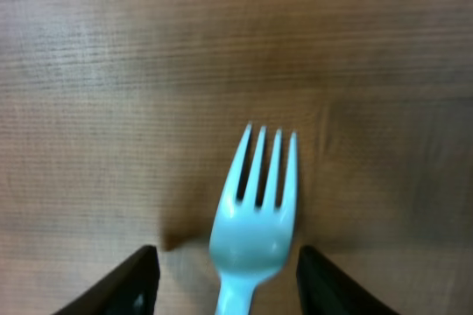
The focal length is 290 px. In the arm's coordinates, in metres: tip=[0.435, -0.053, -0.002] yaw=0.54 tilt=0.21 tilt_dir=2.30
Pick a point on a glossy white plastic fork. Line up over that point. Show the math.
Glossy white plastic fork: at (252, 228)
Spot straight below the gripper: (227, 258)
Error right in the picture ≈ 0.008 m
Error up in the picture ≈ 0.011 m
Picture right, in the arm's axes = (cos(yaw), sin(yaw)) = (cos(0.54), sin(0.54)) = (0.858, 0.514)
Picture up, in the arm's axes = (-sin(yaw), cos(yaw)) = (-0.514, 0.858)
Move = error right * picture right + error up * picture up = 0.008 * (0.858, 0.514) + 0.011 * (-0.514, 0.858) = (0.001, 0.014) m
Target = tip + move = (0.435, -0.053) + (0.001, 0.014) = (0.436, -0.039) m
Distance to move = sqrt(0.001^2 + 0.014^2) = 0.014 m
Already lined up (within 0.02 m)? 0.014 < 0.02, so yes
